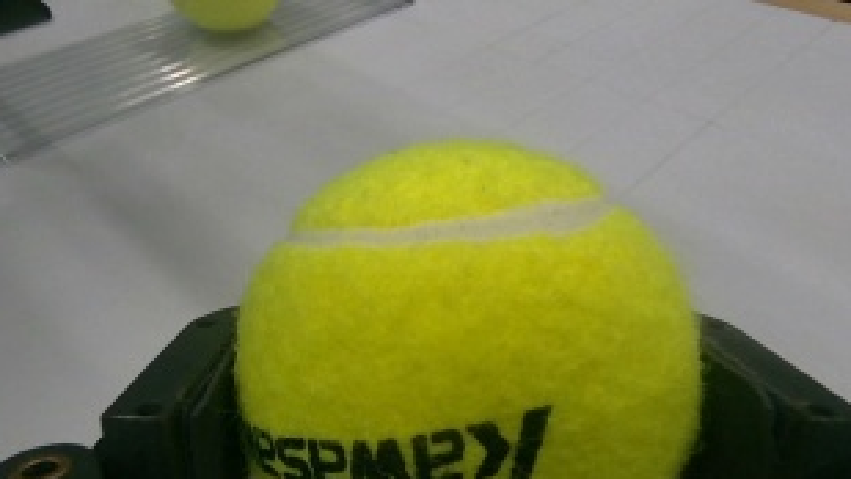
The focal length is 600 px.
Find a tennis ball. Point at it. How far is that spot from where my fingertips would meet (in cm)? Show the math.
Where the fingertips would meet: at (451, 365), depth ≈ 11.2 cm
Tennis ball: at (466, 367), depth ≈ 5.1 cm
Ahead = object depth - fingertip depth = 5.1 - 11.2 = -6.1 cm
Right of the fingertips ≈ -0.4 cm
Down from the fingertips ≈ -0.3 cm
Straight-line distance = sqrt(ahead^2 + right^2 + down^2) = sqrt((-6.1)^2 + (-0.4)^2 + (-0.3)^2) = 6.1 cm
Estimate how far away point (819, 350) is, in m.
0.163
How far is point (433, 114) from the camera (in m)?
0.260
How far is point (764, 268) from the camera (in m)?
0.187
